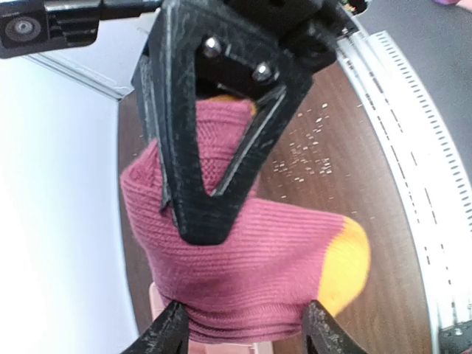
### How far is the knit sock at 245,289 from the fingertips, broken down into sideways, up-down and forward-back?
Left by 0.0 centimeters, up by 1.0 centimeters, forward by 0.4 centimeters

